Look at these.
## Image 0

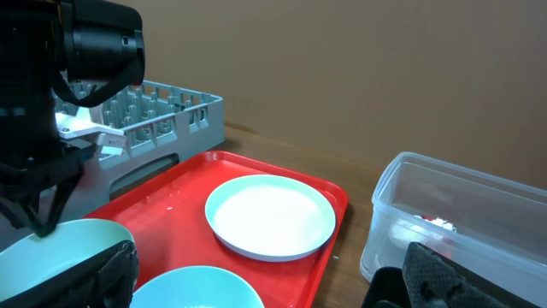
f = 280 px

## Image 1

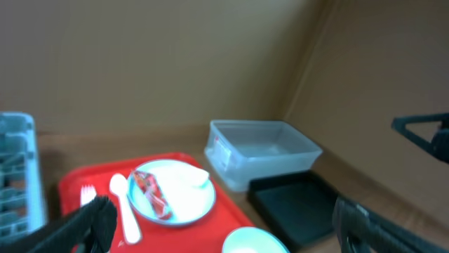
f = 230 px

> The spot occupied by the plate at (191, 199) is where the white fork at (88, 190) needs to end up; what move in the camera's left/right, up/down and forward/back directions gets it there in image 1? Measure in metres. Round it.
right 0.19, down 0.04, forward 0.06
